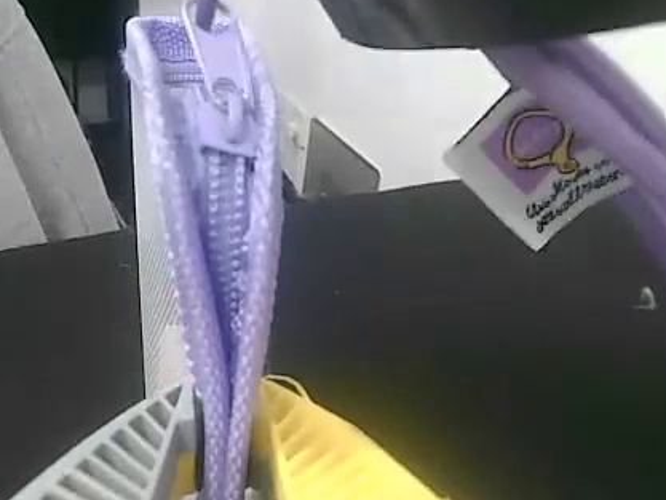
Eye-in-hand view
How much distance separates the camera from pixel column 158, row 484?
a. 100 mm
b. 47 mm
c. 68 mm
a
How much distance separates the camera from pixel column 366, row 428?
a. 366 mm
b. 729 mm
a
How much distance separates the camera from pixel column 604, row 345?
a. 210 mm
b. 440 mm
b
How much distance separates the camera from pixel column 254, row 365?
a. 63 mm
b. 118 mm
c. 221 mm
b
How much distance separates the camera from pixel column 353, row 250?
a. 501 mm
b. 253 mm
a
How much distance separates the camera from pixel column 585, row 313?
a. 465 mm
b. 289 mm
a
